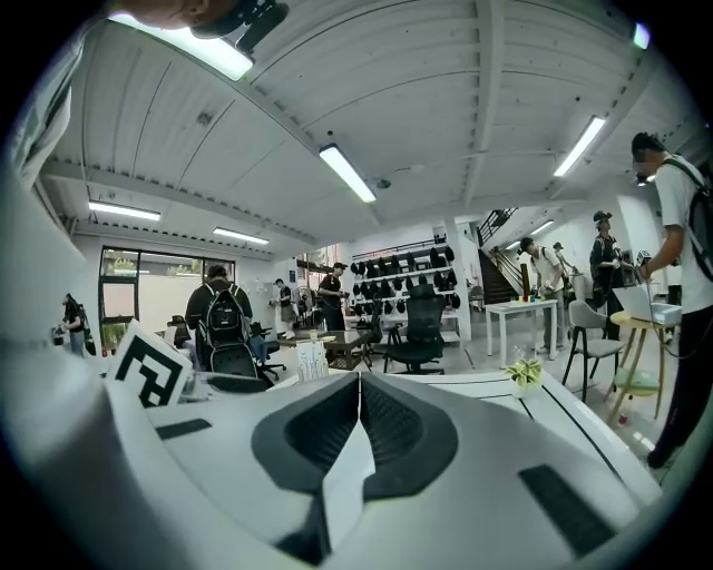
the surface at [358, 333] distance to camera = 1.99 meters
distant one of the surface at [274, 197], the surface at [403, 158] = the surface at [274, 197]
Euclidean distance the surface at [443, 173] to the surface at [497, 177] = 1.12 meters
